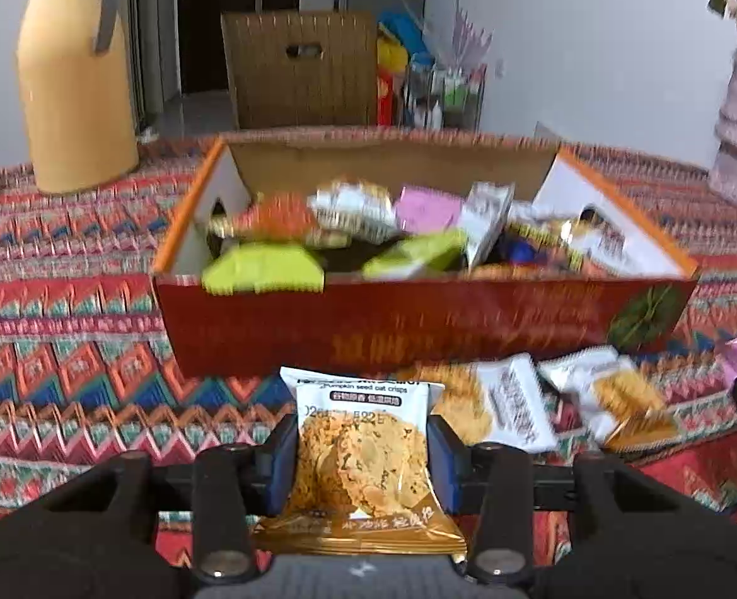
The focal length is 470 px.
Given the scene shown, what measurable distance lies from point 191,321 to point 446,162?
0.29 meters

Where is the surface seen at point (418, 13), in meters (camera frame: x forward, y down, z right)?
(2.626, -1.841, 0.326)

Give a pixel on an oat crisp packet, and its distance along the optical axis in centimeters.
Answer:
(360, 444), 13.7 centimeters

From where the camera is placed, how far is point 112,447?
210mm

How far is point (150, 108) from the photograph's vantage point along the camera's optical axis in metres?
3.38

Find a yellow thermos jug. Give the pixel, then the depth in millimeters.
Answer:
(73,72), 393 millimeters

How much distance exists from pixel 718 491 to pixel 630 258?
0.19m

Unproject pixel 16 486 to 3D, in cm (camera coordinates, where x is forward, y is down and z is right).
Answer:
(17.9, 9.5, -18.2)

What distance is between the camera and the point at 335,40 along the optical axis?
3.468 feet

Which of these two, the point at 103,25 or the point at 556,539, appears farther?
the point at 103,25

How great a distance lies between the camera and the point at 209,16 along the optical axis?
382.2 centimetres

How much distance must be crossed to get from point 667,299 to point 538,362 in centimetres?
9.6

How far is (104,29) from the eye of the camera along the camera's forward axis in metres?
0.37

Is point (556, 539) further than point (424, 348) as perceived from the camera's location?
No

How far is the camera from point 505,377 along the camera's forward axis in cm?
25.1

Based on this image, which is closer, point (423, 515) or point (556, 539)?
point (423, 515)

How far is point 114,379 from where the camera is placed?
0.814 feet

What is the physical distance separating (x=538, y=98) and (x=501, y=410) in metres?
1.60

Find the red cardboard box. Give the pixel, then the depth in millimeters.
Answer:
[423, 325], 244 millimeters

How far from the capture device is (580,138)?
130.0 centimetres
